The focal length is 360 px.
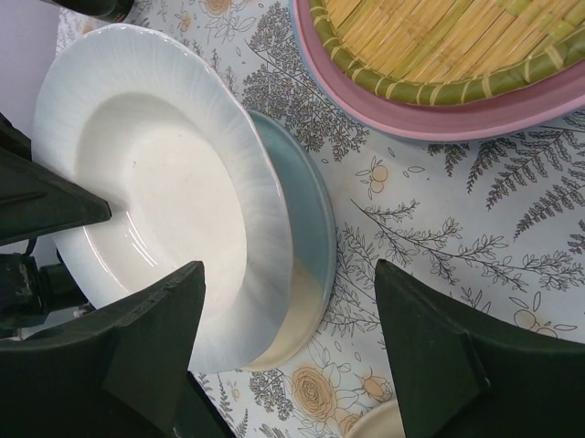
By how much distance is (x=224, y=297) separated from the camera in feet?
0.617

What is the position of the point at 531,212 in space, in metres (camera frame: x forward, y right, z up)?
(0.164, 0.110, 0.005)

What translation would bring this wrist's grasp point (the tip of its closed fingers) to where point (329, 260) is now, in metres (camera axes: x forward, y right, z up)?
(0.077, 0.024, -0.004)

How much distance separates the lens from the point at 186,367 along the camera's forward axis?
4.91 inches

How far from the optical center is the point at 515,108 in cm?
13.4

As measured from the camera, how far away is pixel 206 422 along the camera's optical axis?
0.357 meters

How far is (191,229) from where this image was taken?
0.692ft

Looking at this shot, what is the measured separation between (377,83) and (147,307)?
142 mm

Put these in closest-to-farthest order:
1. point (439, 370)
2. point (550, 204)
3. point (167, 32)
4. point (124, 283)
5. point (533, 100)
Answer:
point (439, 370)
point (533, 100)
point (550, 204)
point (124, 283)
point (167, 32)

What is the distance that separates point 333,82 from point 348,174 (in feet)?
0.189

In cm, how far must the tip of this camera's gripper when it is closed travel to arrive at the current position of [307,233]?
9.2

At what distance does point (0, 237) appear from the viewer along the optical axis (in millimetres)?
206

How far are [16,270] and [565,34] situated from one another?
1.709ft

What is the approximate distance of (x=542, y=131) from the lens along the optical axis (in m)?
0.159

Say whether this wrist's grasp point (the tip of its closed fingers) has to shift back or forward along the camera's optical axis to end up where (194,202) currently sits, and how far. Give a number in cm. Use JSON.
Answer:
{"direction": "forward", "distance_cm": 5.4}

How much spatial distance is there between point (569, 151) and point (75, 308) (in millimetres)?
621

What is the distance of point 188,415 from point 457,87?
0.391 m

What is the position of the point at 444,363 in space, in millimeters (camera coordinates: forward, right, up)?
(82, 35, -32)

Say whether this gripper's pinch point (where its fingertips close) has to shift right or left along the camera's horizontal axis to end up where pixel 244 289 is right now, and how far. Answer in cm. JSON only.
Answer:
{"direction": "left", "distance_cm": 2.1}

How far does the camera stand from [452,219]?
0.187 m

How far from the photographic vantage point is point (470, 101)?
0.145 meters

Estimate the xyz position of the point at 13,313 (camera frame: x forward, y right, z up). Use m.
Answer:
(0.403, -0.318, -0.103)

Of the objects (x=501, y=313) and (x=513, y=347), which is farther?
(x=501, y=313)

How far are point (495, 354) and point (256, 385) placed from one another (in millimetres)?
271

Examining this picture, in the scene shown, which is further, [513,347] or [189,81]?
[189,81]

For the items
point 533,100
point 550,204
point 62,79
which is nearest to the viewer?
point 533,100

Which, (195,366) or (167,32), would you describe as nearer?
(195,366)
